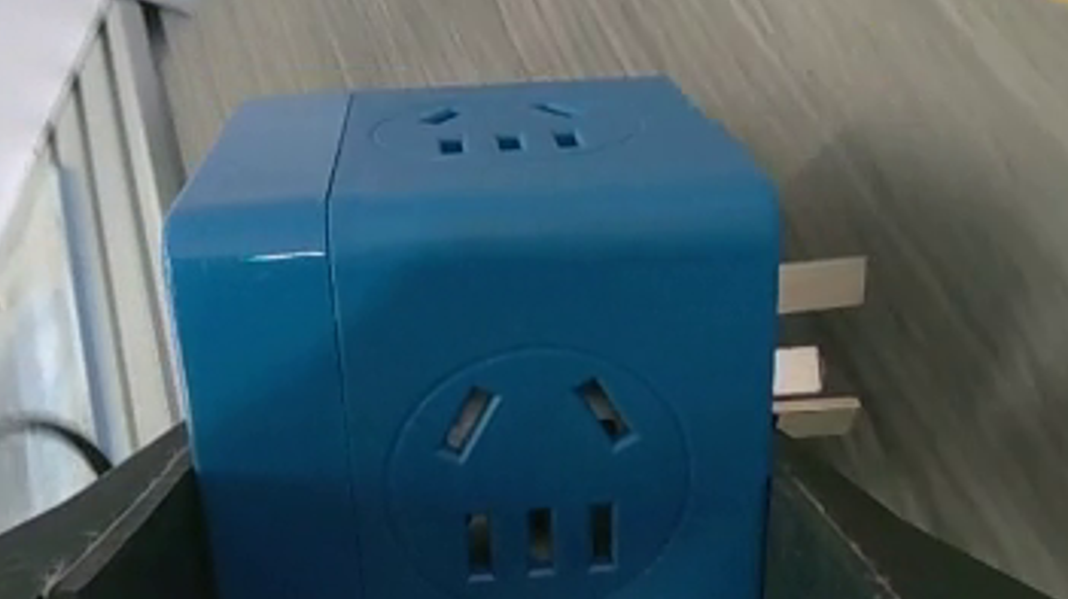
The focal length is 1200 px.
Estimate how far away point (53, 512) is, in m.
0.110
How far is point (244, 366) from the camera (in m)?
0.113
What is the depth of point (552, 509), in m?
0.120
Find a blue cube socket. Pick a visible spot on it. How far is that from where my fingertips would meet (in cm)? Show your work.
Where the fingertips would meet: pixel (493, 455), depth ≈ 14.9 cm
Blue cube socket: pixel (473, 314), depth ≈ 11.3 cm
Forward = object depth - fingertip depth = 11.3 - 14.9 = -3.6 cm
Right of the fingertips ≈ -0.1 cm
Down from the fingertips ≈ -1.8 cm
Total distance = sqrt(forward^2 + right^2 + down^2) = sqrt((-3.6)^2 + (-0.1)^2 + (-1.8)^2) = 4.0 cm
